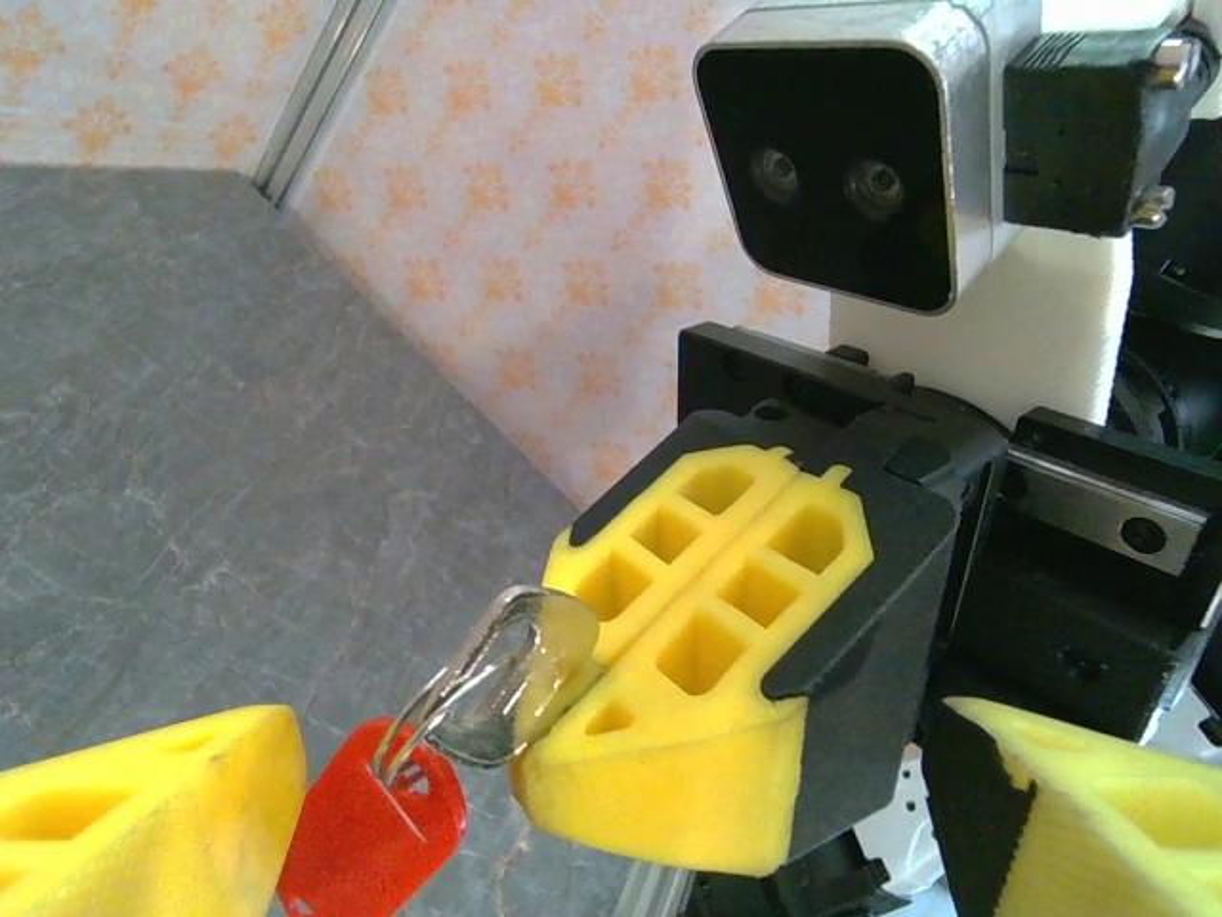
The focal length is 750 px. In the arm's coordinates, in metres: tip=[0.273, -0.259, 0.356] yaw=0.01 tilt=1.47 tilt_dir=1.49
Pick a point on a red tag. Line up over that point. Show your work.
Red tag: at (371, 841)
Where the gripper would land: (589, 755)
Error right in the image: about -0.017 m
Error up in the image: about -0.007 m
Image right, in the arm's axes = (cos(yaw), sin(yaw)) = (cos(0.01), sin(0.01)) = (1.000, 0.010)
Image up, in the arm's axes = (-sin(yaw), cos(yaw)) = (-0.010, 1.000)
Move = error right * image right + error up * image up = -0.017 * (1.000, 0.010) + (-0.007) * (-0.010, 1.000) = (-0.017, -0.007) m
New position = tip + move = (0.273, -0.259) + (-0.017, -0.007) = (0.256, -0.266) m
Length of the move = sqrt((-0.017)^2 + (-0.007)^2) = 0.018 m
Lined up already (within 0.02 m)? 0.018 < 0.02, so yes
